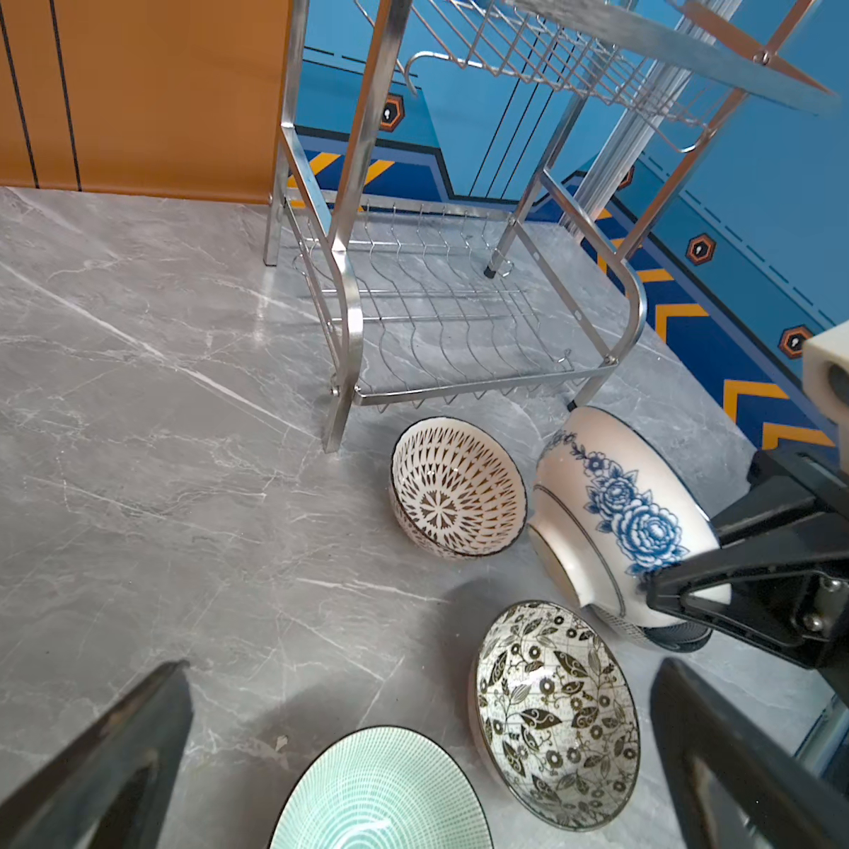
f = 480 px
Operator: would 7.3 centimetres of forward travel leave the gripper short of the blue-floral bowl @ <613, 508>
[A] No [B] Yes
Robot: [B] Yes
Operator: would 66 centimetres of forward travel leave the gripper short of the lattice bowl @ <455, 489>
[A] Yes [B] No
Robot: [B] No
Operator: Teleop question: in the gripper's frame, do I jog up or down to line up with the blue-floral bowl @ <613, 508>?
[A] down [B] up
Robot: [A] down
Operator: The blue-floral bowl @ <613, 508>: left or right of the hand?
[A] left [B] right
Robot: [B] right
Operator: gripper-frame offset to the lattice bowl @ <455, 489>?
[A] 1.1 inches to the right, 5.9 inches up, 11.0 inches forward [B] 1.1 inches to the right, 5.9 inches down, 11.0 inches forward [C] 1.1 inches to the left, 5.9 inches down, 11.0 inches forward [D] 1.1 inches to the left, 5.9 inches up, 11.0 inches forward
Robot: [B] 1.1 inches to the right, 5.9 inches down, 11.0 inches forward
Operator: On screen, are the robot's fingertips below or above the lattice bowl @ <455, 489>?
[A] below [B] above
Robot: [A] below
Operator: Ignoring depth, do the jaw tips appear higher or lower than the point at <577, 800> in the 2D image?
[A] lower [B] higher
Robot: [B] higher
